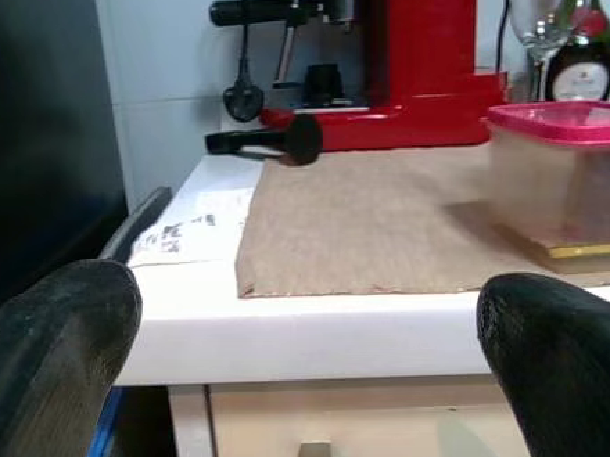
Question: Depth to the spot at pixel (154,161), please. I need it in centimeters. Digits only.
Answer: 78.3

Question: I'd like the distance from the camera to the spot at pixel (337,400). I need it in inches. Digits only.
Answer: 10.6

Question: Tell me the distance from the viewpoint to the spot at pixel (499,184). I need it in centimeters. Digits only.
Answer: 31.5

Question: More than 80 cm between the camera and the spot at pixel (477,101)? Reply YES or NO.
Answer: NO.

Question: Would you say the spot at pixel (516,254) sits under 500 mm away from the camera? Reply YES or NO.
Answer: YES.

